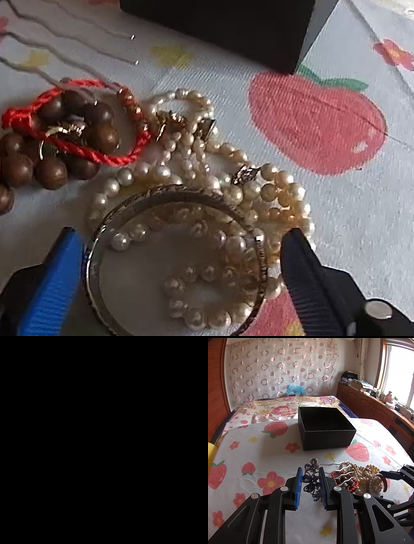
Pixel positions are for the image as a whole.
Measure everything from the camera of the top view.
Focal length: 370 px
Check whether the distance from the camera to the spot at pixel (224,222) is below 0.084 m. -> No
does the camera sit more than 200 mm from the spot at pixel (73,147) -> No
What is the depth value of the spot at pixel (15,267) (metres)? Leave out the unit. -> 0.125
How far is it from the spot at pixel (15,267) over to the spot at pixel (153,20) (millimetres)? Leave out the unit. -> 172
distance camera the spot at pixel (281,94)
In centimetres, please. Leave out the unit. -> 19.6
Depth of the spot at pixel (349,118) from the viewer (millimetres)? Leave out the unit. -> 190
